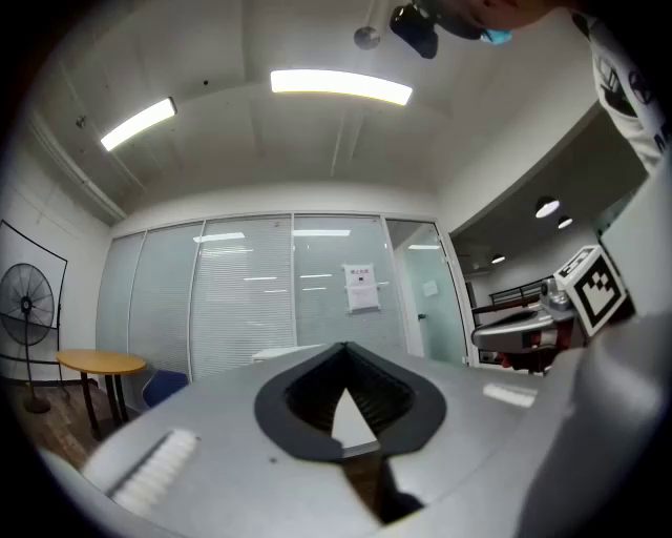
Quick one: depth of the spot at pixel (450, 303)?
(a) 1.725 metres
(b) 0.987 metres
a

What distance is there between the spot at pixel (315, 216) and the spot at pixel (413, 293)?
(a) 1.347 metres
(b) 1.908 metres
b

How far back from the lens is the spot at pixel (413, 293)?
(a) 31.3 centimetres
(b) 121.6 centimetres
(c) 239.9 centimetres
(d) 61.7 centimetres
c

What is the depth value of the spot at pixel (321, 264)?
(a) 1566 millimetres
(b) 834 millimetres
a

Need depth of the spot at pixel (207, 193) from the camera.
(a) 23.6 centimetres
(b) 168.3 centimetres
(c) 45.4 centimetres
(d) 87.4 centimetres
b

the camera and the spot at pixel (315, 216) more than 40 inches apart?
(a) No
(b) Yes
b

